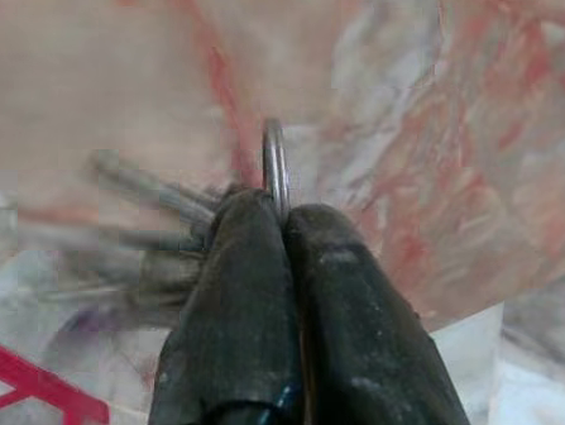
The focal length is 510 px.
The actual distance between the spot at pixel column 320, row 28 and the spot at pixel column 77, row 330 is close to 84 cm.
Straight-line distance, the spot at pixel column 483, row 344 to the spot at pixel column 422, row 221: 49 cm.
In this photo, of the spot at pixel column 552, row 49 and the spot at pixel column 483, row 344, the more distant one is the spot at pixel column 483, row 344.
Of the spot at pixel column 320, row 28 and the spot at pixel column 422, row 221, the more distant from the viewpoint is the spot at pixel column 422, row 221.
